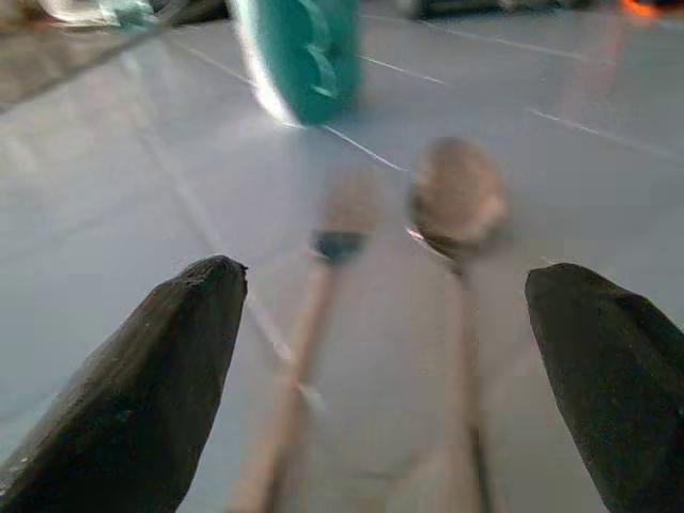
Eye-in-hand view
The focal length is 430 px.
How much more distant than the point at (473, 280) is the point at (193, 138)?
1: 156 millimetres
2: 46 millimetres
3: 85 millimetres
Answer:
1
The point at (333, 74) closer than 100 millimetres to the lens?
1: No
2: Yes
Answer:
1
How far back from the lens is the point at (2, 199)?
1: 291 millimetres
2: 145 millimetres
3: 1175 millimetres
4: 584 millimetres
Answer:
1
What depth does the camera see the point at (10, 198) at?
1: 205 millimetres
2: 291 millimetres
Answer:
2
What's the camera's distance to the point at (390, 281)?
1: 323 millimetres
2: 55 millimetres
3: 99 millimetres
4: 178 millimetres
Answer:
4
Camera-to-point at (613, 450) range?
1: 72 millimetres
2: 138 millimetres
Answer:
1
